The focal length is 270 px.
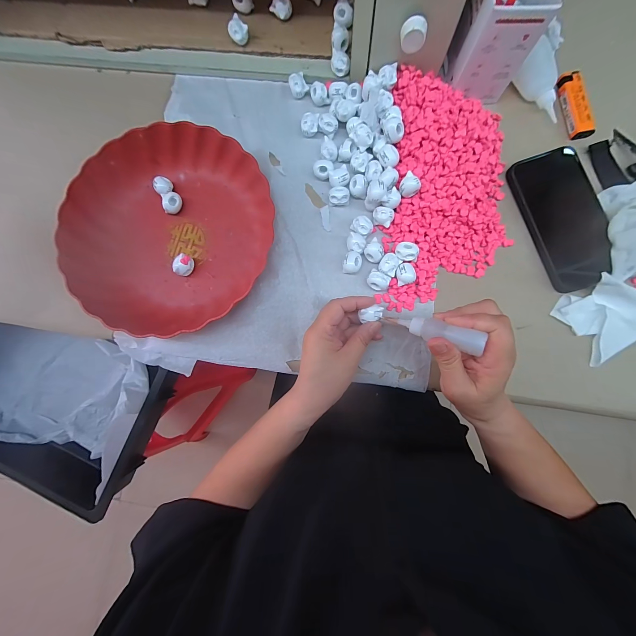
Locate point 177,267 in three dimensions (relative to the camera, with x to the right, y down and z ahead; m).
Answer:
(-0.167, -0.060, 0.317)

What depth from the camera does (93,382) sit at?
0.585m

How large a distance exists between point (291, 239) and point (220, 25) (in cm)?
30.7

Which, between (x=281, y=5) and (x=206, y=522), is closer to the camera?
(x=206, y=522)

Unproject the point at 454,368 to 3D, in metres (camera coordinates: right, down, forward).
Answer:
(0.119, 0.044, 0.233)

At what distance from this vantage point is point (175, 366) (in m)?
0.330

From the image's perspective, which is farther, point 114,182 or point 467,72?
point 114,182

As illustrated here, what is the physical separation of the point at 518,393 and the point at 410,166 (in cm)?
29.1

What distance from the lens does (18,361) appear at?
0.617m

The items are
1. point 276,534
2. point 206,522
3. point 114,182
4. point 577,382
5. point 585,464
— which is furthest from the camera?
point 585,464

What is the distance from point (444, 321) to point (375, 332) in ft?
0.230

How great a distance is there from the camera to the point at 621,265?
292 millimetres

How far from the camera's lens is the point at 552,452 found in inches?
11.12

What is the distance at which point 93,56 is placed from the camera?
37.4 cm

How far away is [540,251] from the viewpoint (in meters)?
0.312

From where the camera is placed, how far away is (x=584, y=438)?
104.7 centimetres

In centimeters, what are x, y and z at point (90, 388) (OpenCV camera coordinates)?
(-50.0, 15.6, 58.9)

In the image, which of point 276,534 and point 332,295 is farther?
point 332,295

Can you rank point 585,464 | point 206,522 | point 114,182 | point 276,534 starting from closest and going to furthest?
point 276,534
point 206,522
point 114,182
point 585,464

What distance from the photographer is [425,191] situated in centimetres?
30.0

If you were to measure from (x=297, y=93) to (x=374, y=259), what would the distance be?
0.245 meters

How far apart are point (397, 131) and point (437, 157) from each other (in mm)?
55

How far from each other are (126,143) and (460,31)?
406mm
